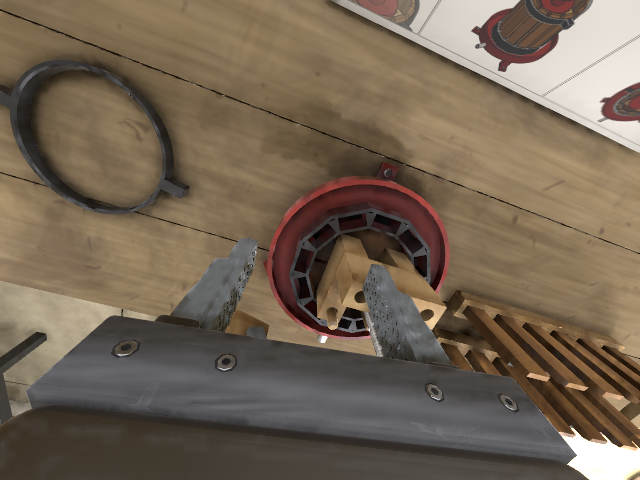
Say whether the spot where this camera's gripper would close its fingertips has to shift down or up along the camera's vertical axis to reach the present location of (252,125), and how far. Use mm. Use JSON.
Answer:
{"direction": "up", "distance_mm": 145}

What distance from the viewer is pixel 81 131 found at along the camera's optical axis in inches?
10.55

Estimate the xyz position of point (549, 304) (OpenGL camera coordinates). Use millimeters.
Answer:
(366, -103, -383)

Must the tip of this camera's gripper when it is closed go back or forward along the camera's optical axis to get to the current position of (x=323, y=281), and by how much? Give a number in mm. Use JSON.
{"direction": "forward", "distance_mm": 119}

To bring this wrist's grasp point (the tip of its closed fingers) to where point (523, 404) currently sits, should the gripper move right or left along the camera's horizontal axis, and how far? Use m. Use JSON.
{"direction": "right", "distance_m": 0.057}

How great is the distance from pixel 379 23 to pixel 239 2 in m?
0.136

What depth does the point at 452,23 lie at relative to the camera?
216 millimetres

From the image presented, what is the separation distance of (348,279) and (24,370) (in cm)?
234.1

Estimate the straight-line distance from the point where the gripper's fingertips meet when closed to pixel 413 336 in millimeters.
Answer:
73

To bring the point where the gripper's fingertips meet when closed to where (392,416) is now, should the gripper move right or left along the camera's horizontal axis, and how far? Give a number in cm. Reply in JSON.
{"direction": "right", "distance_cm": 2.0}

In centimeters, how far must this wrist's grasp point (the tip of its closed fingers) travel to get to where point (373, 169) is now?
18.8

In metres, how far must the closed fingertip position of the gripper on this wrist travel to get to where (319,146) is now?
0.180

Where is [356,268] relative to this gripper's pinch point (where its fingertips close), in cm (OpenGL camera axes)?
(3.4, -0.7, -4.4)

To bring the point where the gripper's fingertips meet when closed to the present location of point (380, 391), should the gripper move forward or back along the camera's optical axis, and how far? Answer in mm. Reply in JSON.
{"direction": "back", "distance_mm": 96}

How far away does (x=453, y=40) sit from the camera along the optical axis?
0.229 metres

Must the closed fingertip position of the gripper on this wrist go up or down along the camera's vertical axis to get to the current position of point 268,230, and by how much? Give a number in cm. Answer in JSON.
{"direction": "up", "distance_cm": 2.9}

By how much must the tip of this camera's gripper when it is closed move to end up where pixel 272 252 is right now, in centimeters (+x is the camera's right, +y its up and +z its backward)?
(-4.9, 0.2, -12.2)

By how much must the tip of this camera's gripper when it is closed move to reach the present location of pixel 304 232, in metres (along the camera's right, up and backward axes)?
(-0.013, 0.024, -0.115)

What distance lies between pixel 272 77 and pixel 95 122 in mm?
202

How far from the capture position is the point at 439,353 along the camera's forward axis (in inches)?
3.57
